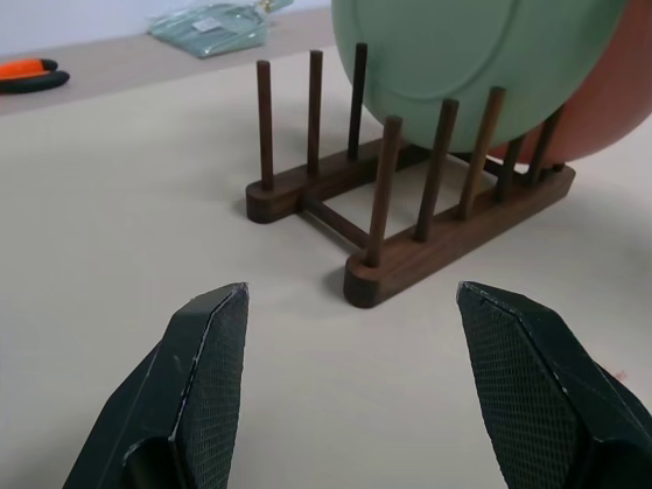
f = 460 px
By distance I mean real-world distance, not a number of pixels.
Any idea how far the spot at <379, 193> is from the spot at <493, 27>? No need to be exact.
About 99 millimetres
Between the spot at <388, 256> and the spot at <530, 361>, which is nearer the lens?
The spot at <530, 361>
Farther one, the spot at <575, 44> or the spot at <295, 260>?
The spot at <295, 260>
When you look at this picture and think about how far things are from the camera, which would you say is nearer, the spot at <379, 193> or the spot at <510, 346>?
The spot at <510, 346>
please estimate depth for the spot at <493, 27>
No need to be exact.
About 225 millimetres
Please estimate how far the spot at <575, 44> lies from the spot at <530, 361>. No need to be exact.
About 193 millimetres
